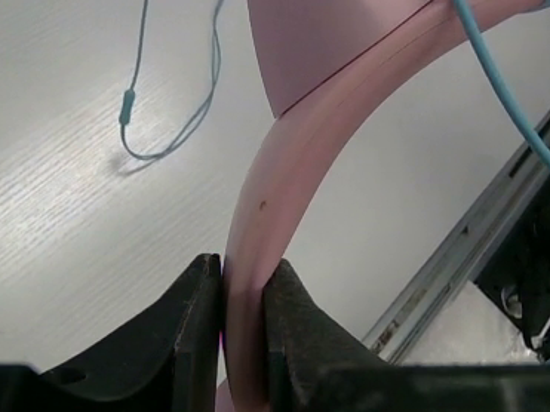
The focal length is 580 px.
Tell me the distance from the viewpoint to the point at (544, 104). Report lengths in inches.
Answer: 23.6 inches
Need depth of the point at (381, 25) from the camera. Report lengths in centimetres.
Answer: 11.1 centimetres
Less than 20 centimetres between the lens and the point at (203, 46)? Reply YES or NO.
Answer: NO
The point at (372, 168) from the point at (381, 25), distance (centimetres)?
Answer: 39.7 centimetres
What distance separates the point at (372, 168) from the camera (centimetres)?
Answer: 50.3 centimetres
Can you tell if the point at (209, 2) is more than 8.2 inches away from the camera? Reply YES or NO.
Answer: YES
